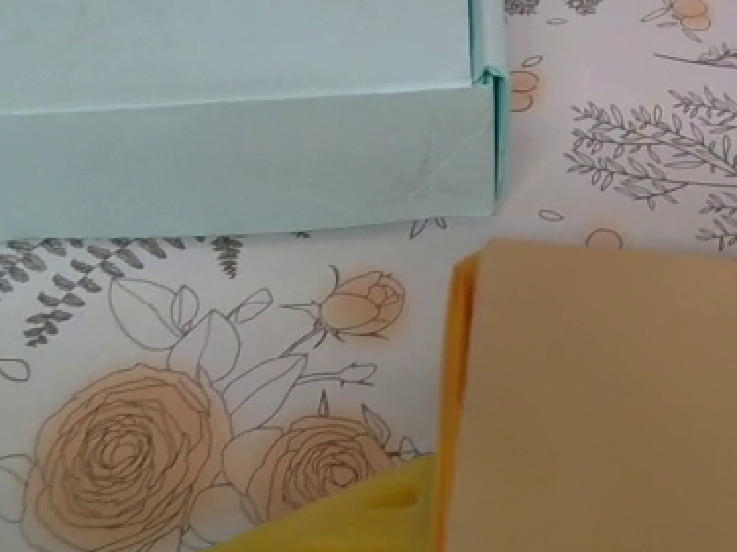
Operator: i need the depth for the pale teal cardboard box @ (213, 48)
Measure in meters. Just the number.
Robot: 0.166
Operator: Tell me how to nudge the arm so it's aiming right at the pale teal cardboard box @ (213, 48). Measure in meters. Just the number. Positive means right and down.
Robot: [-0.058, -0.032]
